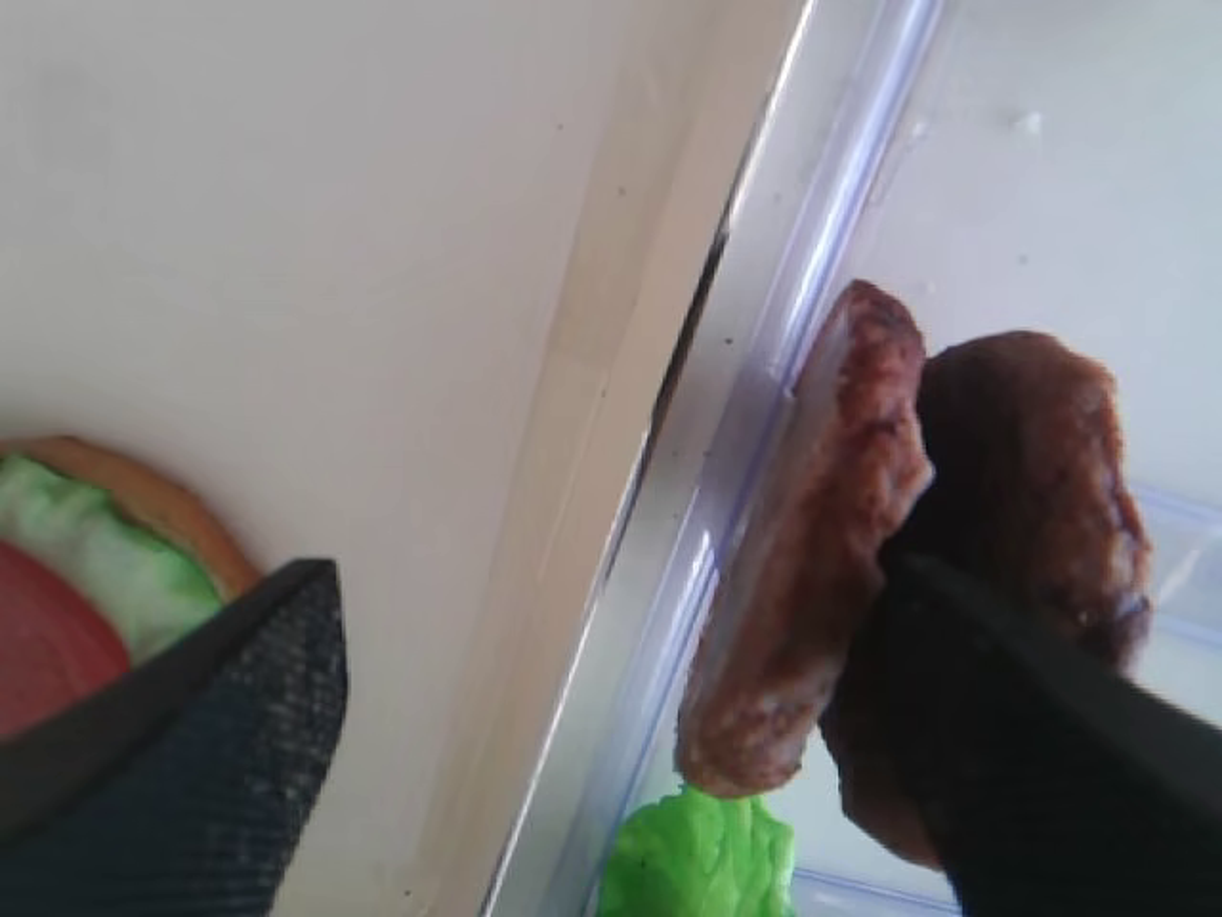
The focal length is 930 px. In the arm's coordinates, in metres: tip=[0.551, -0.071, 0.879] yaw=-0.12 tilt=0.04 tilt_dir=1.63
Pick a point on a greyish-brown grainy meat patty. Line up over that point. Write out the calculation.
Greyish-brown grainy meat patty: pixel (1028, 507)
Where the gripper would land: (614, 407)
Error right in the image ~ 0.057 m
Error up in the image ~ 0.011 m (as if seen from straight overhead; perspective puts the point's pixel below the landing spot)
Image right, in the arm's axes = (cos(yaw), sin(yaw)) = (cos(-0.12), sin(-0.12)) = (0.993, -0.120)
Image up, in the arm's axes = (-sin(yaw), cos(yaw)) = (0.120, 0.993)
Move = error right * image right + error up * image up = 0.057 * (0.993, -0.120) + 0.011 * (0.120, 0.993) = (0.058, 0.004) m
Target = tip + move = (0.551, -0.071) + (0.058, 0.004) = (0.609, -0.067) m
Length of the move = sqrt(0.058**2 + 0.004**2) = 0.058 m
Lined up before the move (within 0.02 m)? 0.058 >= 0.02, so no
